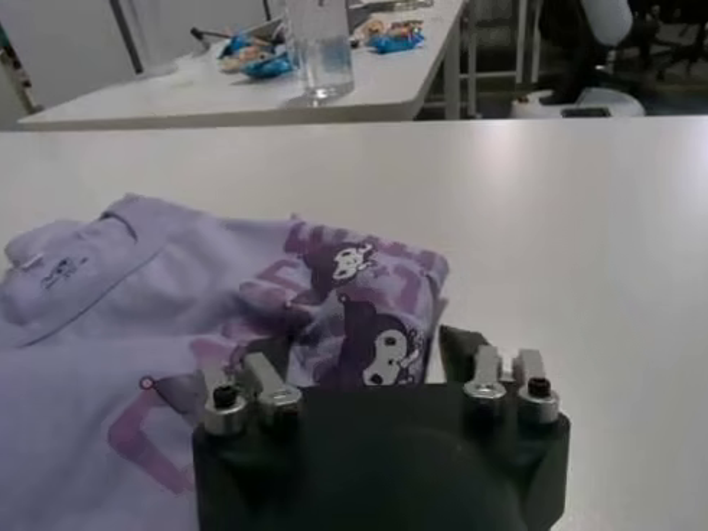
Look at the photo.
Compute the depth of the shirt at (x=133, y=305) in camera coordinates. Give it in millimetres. Estimated at 256 millimetres.
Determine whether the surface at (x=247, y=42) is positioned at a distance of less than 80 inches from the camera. Yes
